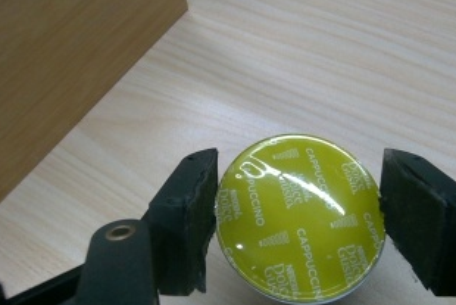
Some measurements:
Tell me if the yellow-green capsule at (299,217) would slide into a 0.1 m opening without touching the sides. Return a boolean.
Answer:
true
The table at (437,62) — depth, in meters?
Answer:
approx. 0.182 m
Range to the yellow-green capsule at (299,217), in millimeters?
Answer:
approx. 82 mm
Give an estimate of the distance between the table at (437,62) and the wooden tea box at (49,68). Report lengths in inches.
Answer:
approx. 7.7 in
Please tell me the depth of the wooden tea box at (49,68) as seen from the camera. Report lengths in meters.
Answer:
approx. 0.135 m
